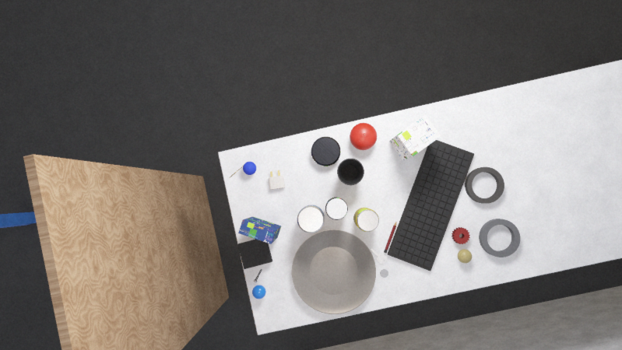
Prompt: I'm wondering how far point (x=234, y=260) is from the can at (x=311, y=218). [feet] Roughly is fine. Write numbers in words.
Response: three feet

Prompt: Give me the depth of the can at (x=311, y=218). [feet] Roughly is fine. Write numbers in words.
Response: four feet

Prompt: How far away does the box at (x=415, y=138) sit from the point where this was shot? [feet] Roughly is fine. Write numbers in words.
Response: four feet

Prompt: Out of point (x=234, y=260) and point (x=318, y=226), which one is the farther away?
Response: point (x=234, y=260)

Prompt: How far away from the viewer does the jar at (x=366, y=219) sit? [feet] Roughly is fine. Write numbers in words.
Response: four feet

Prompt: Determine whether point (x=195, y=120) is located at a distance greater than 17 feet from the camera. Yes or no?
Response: no

